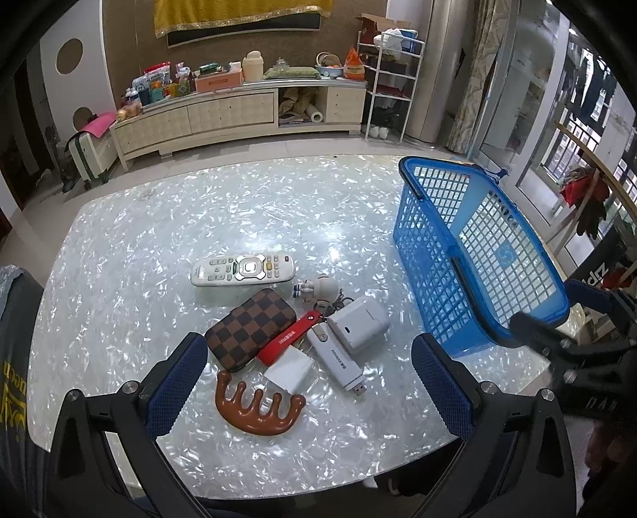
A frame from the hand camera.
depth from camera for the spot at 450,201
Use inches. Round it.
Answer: Roughly 14in from the viewpoint.
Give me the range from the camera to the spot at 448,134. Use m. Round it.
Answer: Maybe 1.63m.
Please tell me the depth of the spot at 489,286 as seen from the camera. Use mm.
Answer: Maybe 314mm.
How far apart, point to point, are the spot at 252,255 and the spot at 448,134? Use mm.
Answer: I'd say 2102mm.
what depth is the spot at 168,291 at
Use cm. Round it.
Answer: Looks like 31cm.
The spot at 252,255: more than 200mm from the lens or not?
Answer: yes
